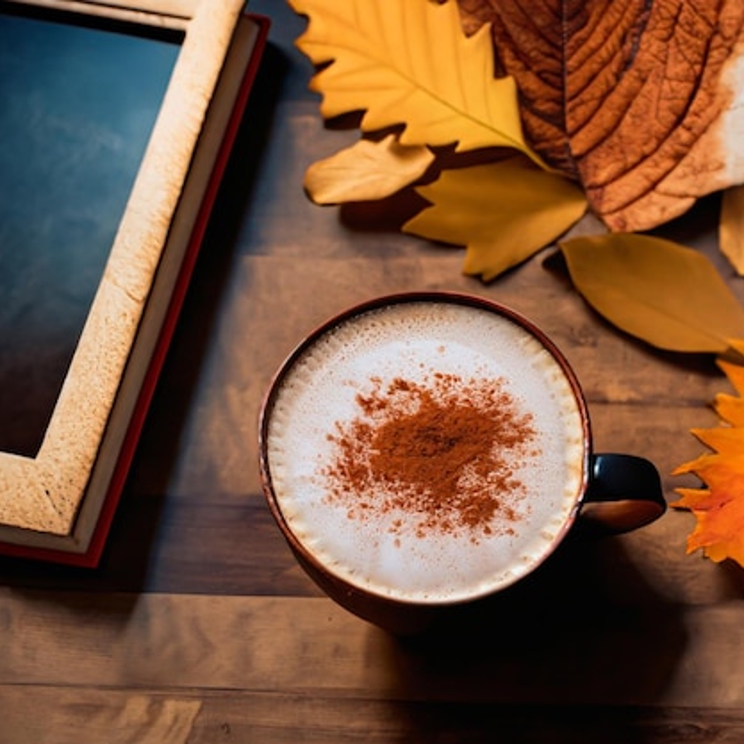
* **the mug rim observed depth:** 491 millimeters
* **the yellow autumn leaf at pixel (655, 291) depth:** 544 millimeters
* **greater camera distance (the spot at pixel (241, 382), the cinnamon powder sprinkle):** the spot at pixel (241, 382)
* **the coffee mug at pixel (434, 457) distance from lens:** 475 millimeters
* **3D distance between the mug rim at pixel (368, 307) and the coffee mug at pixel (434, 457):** 49 millimeters
